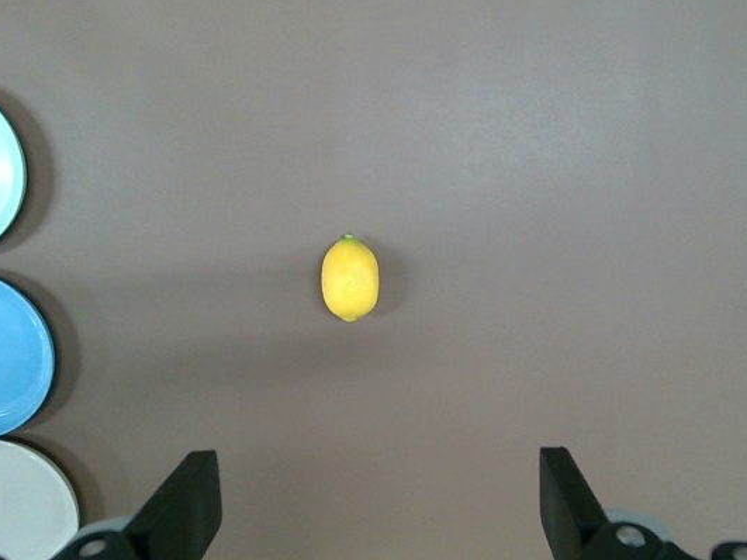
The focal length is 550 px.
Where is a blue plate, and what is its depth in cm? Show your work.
Pixel: (9, 348)
Endpoints: (9, 284), (9, 431)
Apparent size = 431 - 284 = 147 px
Actual size ~ 17.1 cm
Depth = focal length * actual size / apparent size = 550 * 17.1 / 147 = 64.0 cm
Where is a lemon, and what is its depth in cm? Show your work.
Pixel: (349, 263)
Endpoints: (350, 235), (350, 321)
Apparent size = 321 - 235 = 86 px
Actual size ~ 9.1 cm
Depth = focal length * actual size / apparent size = 550 * 9.1 / 86 = 58.2 cm
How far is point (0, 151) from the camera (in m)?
0.588
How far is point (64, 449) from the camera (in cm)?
64.5
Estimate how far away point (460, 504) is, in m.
0.649
